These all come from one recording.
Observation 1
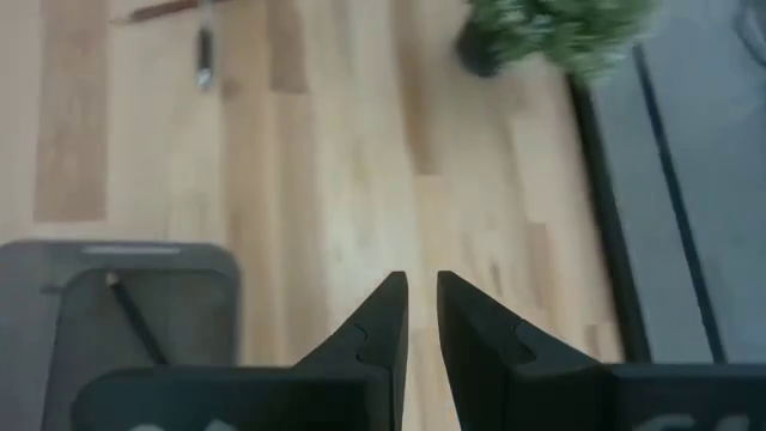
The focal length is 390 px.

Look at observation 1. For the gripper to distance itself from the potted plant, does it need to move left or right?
left
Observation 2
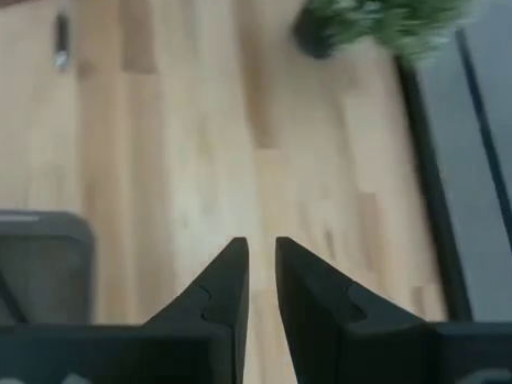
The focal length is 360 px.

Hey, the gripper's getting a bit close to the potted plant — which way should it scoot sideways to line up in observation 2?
right
